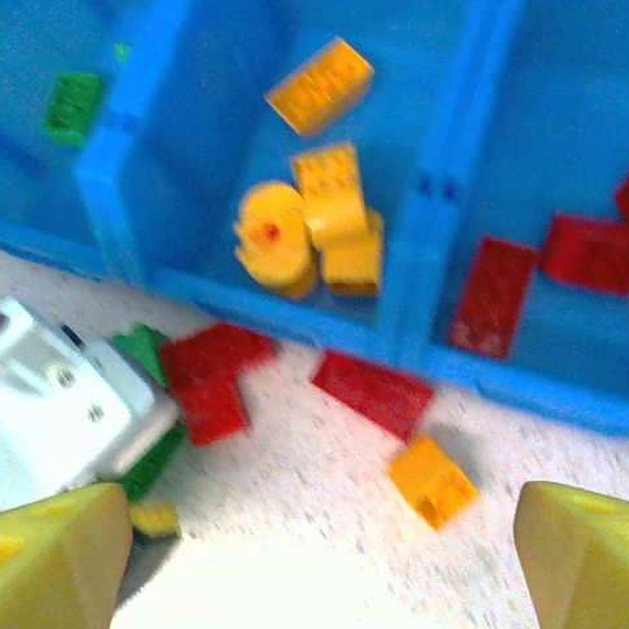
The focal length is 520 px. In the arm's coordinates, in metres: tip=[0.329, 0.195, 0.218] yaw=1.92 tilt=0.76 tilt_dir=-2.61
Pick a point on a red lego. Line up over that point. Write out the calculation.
Red lego: at (488, 317)
Spot straight below the gripper: (384, 481)
Gap right in the image ≈ 0.061 m
Gap up in the image ≈ 0.083 m
Image right, in the arm's axes = (cos(yaw), sin(yaw)) = (cos(1.92), sin(1.92)) = (-0.342, 0.940)
Image up, in the arm's axes = (-sin(yaw), cos(yaw)) = (-0.940, -0.342)
Move = gap right * image right + gap up * image up = 0.061 * (-0.342, 0.940) + 0.083 * (-0.940, -0.342) = (-0.099, 0.029) m
Target = tip + move = (0.329, 0.195) + (-0.099, 0.029) = (0.230, 0.224) m
Distance to move = sqrt((-0.099)^2 + 0.029^2) = 0.103 m
Lined up before the move (within 0.02 m)? 0.103 >= 0.02, so no
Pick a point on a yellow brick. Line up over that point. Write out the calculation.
Yellow brick: at (325, 88)
Spot straight below the gripper: (384, 481)
Gap right in the image ≈ -0.023 m
Gap up in the image ≈ 0.240 m
Image right, in the arm's axes = (cos(yaw), sin(yaw)) = (cos(1.92), sin(1.92)) = (-0.342, 0.940)
Image up, in the arm's axes = (-sin(yaw), cos(yaw)) = (-0.940, -0.342)
Move = gap right * image right + gap up * image up = -0.023 * (-0.342, 0.940) + 0.240 * (-0.940, -0.342) = (-0.218, -0.104) m
Target = tip + move = (0.329, 0.195) + (-0.218, -0.104) = (0.111, 0.091) m
Distance to move = sqrt((-0.218)^2 + (-0.104)^2) = 0.242 m
Lined up before the move (within 0.02 m)? 0.242 >= 0.02, so no
